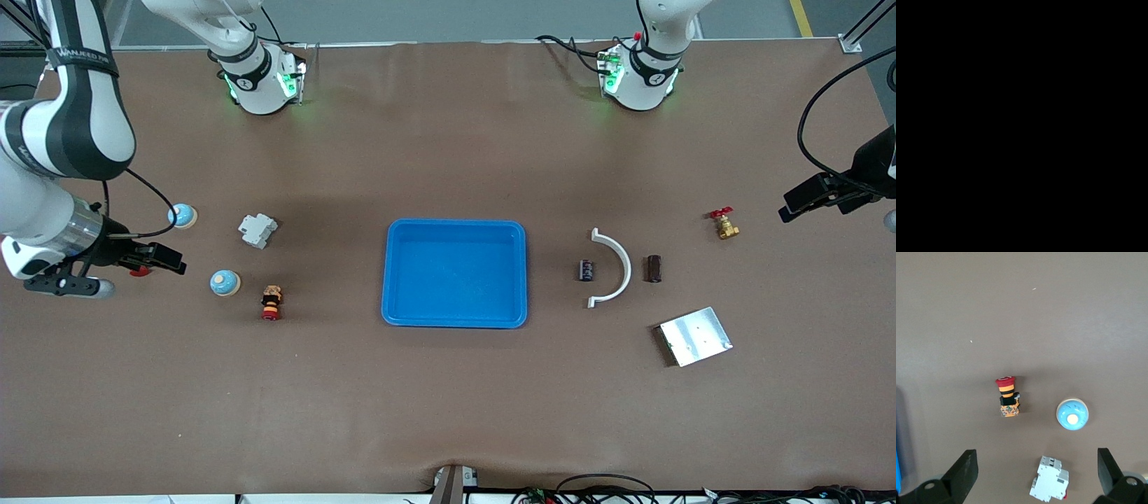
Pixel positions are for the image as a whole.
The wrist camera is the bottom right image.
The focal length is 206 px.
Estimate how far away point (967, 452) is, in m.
0.140
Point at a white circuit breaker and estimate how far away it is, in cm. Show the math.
Pixel: (1049, 480)
Opposite edges: (1037, 475), (1067, 486)
Apparent size = √((1067 − 1037)² + (486 − 475)²) = 32 px
Actual size ≈ 6.5 cm
Depth = focal length × actual size / apparent size = 206 × 6.5 / 32 = 41.8 cm
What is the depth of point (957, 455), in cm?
46.1
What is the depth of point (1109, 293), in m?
0.385
